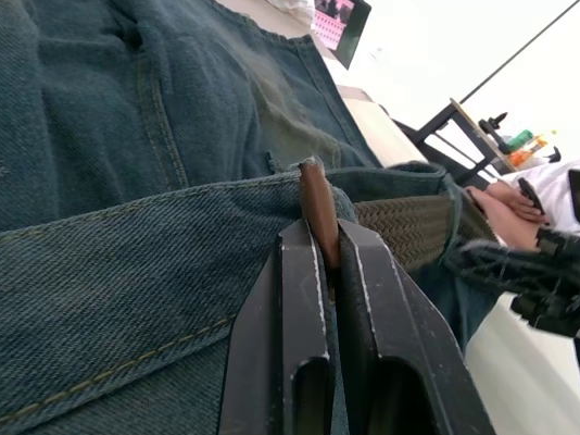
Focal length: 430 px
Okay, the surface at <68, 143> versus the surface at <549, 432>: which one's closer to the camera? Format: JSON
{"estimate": "surface at <68, 143>"}
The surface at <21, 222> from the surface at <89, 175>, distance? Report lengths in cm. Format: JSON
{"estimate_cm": 3.2}
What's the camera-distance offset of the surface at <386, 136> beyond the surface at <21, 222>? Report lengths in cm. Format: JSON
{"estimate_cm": 45.9}
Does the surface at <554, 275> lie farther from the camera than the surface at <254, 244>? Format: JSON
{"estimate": true}
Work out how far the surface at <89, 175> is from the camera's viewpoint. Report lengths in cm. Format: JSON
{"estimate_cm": 13.1}
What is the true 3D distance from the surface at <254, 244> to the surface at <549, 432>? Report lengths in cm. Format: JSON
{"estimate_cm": 29.7}
